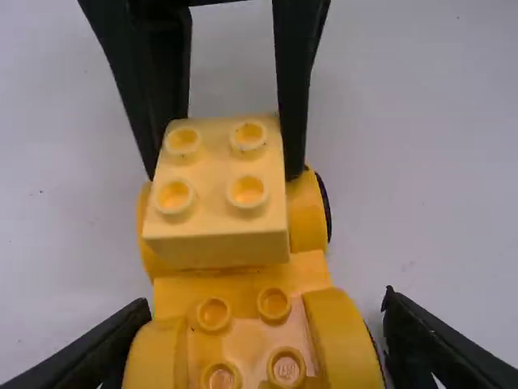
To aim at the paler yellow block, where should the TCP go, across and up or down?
Left by 1.1 cm and up by 4.1 cm.
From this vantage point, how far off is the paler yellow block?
About 7.4 cm.
